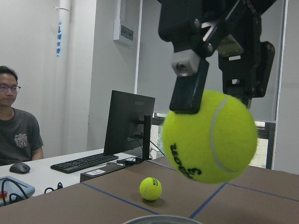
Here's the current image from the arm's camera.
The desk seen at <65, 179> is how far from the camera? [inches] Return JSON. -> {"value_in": 41}
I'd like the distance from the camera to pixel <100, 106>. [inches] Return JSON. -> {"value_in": 98}
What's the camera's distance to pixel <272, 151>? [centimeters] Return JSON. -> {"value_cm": 233}
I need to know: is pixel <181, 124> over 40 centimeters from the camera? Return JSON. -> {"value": false}
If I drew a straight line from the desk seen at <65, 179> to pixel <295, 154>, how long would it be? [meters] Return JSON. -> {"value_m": 2.15}
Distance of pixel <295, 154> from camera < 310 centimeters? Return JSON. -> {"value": true}
